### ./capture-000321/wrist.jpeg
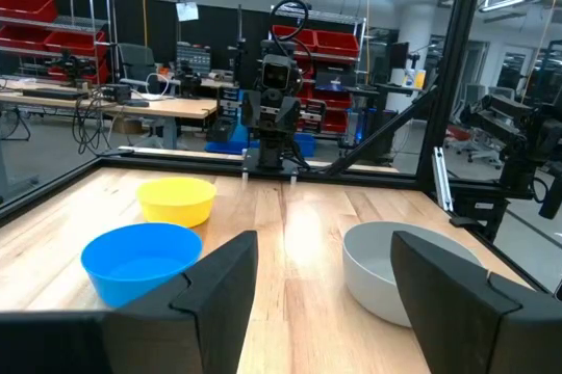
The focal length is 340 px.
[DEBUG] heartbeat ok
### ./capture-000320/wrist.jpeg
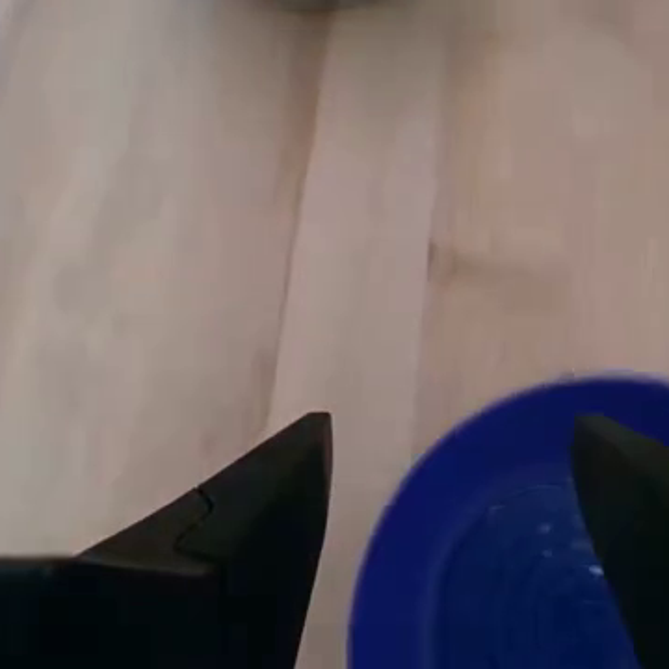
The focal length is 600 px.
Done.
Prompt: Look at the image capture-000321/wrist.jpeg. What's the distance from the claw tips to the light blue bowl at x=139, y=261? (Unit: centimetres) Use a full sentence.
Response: The separation between the fingertips and the light blue bowl at x=139, y=261 measures 36.2 centimeters.

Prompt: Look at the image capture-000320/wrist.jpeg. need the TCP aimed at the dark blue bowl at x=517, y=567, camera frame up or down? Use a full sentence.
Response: As shown by the wrist cam, the gripper reaches the dark blue bowl at x=517, y=567 in aim by moving down.

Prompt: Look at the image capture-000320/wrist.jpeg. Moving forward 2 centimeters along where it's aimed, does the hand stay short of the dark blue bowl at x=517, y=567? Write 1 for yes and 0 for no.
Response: 1

